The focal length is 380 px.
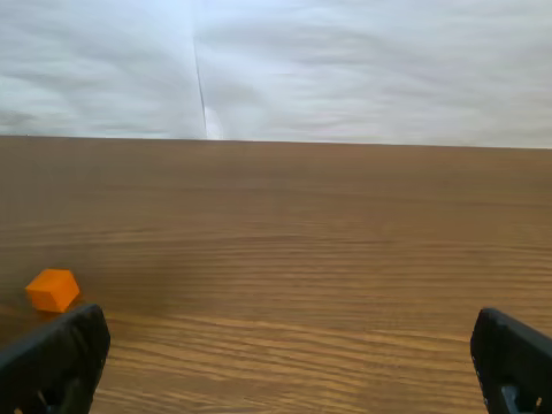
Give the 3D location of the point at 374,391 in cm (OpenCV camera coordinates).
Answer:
(6.9, 12.9, 25.8)

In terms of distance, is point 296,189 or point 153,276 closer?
point 153,276

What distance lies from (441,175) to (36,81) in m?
0.680

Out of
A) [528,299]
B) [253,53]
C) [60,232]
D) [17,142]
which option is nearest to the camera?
[528,299]

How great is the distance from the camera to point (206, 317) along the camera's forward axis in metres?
0.323

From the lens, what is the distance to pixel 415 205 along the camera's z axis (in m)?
0.460

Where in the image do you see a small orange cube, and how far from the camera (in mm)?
[52,291], 326 mm

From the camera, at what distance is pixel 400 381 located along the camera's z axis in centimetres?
26.3

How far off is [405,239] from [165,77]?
458 millimetres

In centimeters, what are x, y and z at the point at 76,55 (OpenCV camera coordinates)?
(-32.4, -24.6, 62.3)

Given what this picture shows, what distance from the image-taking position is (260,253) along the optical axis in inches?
15.51

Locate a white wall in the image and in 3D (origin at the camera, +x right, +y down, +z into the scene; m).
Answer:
(382, 69), at (0.160, -0.206, 0.561)

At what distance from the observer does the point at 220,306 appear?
33.3 centimetres

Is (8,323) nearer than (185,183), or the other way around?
(8,323)

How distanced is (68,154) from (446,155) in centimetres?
61.2

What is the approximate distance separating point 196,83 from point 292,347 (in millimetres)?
471

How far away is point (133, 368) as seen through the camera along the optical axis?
11.16 inches

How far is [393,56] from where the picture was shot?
0.549 meters

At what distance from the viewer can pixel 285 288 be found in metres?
0.349
